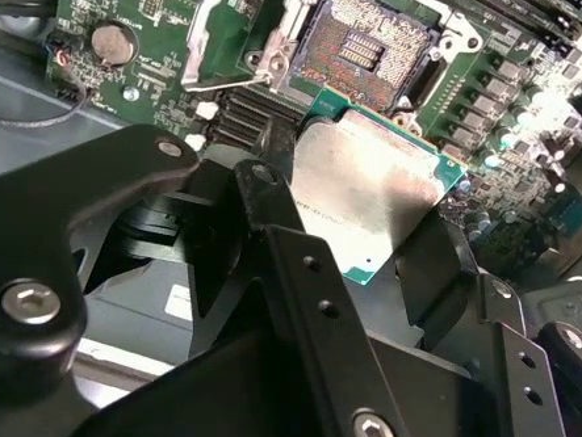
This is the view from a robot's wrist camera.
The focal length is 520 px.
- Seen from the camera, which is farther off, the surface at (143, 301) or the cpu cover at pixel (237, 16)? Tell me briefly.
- The cpu cover at pixel (237, 16), I'd say.
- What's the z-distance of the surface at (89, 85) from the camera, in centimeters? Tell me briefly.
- The surface at (89, 85) sits about 28.0 centimetres away.
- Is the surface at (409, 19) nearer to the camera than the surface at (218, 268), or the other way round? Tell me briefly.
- The surface at (218, 268) is nearer the lens.
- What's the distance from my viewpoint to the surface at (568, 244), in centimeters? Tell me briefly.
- Roughly 29.7 centimetres from the viewpoint.
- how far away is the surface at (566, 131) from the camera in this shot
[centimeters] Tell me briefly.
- Maybe 27.5 centimetres.
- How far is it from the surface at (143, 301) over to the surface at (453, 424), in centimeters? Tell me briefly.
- Close to 15.1 centimetres.
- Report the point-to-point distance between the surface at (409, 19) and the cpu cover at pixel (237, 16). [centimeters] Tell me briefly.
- Approximately 8.3 centimetres.
